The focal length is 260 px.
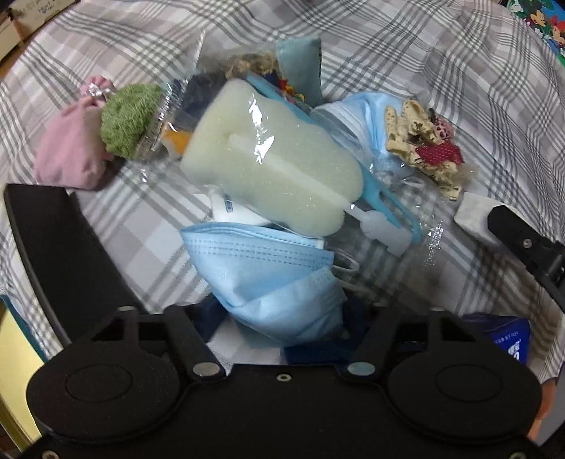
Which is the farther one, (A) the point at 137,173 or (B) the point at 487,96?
(B) the point at 487,96

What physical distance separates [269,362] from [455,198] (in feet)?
0.60

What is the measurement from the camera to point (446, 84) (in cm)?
23.9

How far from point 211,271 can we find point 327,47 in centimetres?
26.3

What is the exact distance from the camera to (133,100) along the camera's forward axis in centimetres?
14.8

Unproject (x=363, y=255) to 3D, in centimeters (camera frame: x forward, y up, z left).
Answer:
(16.6, -1.6, -5.1)

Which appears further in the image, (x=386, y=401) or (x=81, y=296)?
(x=81, y=296)

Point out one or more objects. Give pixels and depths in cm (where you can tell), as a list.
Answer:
- crumpled blue face mask (268,268): 11.1 cm
- pink pouch (67,148): 14.2 cm
- plaid bedsheet (405,46): 25.6 cm
- blue packet (509,342)

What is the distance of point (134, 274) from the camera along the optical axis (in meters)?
0.16

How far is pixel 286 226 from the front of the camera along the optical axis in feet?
0.40

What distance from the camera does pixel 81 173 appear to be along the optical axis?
0.492ft

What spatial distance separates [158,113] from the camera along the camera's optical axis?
0.15m

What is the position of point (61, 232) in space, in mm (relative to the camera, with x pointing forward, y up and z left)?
(143, -1, 165)

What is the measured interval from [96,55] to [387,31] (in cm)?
37.2

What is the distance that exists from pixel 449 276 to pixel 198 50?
1.005ft

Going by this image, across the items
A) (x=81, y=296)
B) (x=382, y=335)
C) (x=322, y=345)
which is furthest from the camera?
(x=81, y=296)

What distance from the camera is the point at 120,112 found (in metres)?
0.15

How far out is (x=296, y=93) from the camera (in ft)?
0.53
